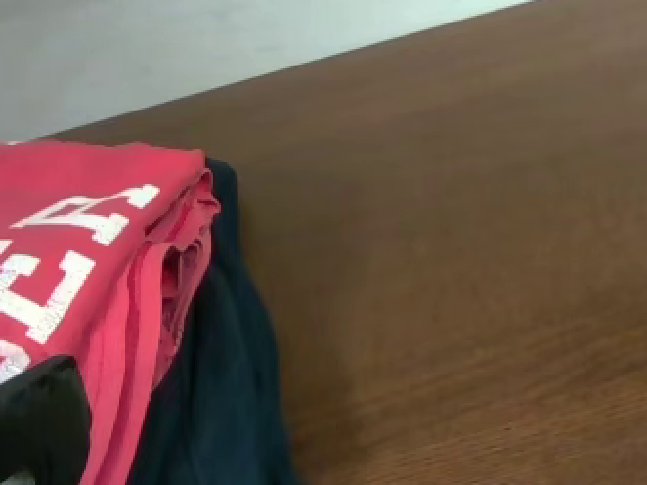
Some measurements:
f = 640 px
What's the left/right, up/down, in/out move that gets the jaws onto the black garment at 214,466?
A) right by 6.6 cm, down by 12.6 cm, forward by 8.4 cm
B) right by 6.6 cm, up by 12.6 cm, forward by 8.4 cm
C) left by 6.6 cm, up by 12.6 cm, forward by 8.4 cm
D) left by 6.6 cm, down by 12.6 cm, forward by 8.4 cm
D
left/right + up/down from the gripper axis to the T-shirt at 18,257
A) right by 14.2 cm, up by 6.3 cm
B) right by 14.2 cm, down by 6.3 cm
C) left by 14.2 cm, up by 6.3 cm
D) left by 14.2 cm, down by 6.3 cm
D
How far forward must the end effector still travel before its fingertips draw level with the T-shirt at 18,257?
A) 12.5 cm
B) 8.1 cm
A
